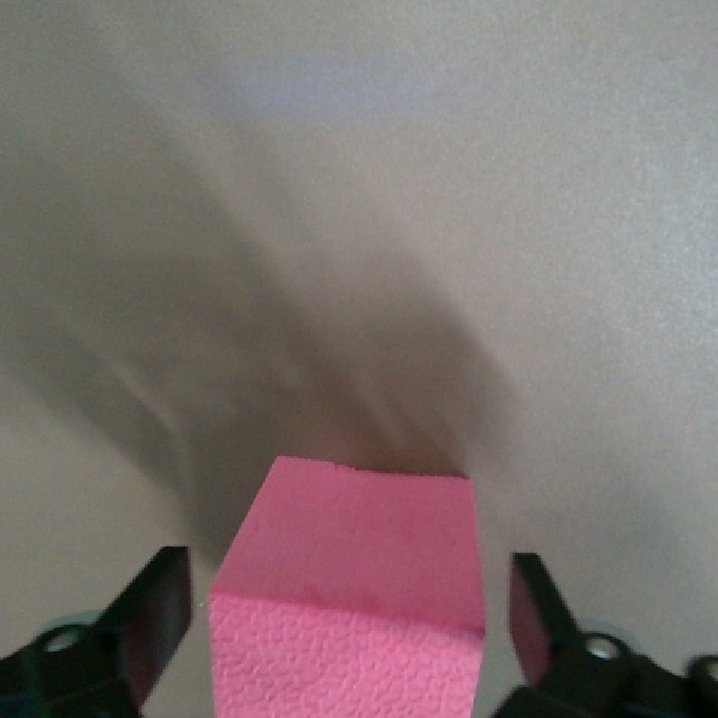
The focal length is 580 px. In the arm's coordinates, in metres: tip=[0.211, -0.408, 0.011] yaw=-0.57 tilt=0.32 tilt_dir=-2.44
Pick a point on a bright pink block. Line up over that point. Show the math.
Bright pink block: at (347, 590)
Going straight down, the gripper lands at: (351, 584)
Offset right in the picture: about 0.005 m
Offset up in the picture: about 0.026 m
Picture right, in the arm's axes = (cos(yaw), sin(yaw)) = (cos(-0.57), sin(-0.57)) = (0.842, -0.540)
Picture up, in the arm's axes = (-sin(yaw), cos(yaw)) = (0.540, 0.842)
Move = offset right * picture right + offset up * picture up = 0.005 * (0.842, -0.540) + 0.026 * (0.540, 0.842) = (0.018, 0.019) m
Goal = tip + move = (0.211, -0.408) + (0.018, 0.019) = (0.229, -0.389) m
Distance to move = sqrt(0.018^2 + 0.019^2) = 0.026 m
Lined up before the move (within 0.02 m)? 0.026 >= 0.02, so no
